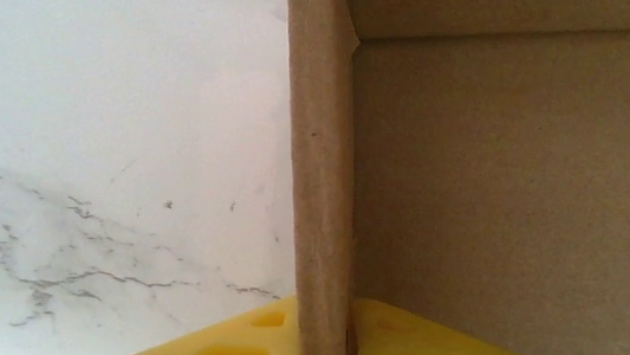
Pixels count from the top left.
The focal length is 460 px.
[request] in gripper-cam coordinates, is the cardboard located at (523, 103) an up move or a down move?
[reply] I'd say up.
[request] Need depth of the cardboard located at (523, 103) from the camera. Measure in cm.
[reply] The depth is 11.0 centimetres.
[request] Estimate the left/right move needed to align the gripper with the cardboard located at (523, 103). Measure in cm.
[reply] About 4.4 centimetres right, I think.
